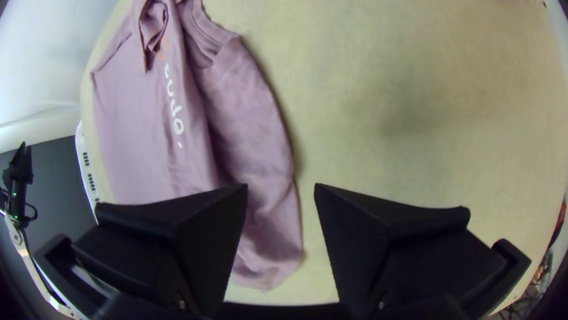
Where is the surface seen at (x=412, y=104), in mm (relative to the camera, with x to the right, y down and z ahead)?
(89, -22, 121)

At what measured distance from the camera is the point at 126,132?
284mm

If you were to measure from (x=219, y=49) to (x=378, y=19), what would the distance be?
5.56 inches

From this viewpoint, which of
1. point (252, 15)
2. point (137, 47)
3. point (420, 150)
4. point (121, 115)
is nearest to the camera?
point (420, 150)

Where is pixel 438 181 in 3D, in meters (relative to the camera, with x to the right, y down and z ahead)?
(0.117, 0.035, 0.119)

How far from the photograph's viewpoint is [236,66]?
0.548 ft

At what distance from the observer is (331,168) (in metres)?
0.152

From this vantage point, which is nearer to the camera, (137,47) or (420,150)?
(420,150)

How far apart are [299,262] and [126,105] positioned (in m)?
0.356

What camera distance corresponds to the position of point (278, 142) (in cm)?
16.6

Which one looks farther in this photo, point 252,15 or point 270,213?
point 270,213

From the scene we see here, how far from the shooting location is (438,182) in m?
0.119

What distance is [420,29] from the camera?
0.107 m

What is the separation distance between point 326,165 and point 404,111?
0.072 metres

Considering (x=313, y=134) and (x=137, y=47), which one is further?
(x=137, y=47)

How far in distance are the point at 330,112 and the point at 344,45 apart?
0.167ft

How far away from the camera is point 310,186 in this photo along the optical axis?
6.34 inches

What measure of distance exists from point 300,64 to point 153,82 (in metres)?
0.206

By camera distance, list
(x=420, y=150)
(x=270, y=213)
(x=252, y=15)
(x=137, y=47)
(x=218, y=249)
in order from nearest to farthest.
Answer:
1. (x=218, y=249)
2. (x=420, y=150)
3. (x=252, y=15)
4. (x=270, y=213)
5. (x=137, y=47)

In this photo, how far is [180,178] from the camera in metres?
0.229

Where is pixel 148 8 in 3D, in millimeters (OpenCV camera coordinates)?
(-203, -190, 206)

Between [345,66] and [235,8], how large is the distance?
0.119 m

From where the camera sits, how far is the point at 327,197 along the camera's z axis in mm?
89
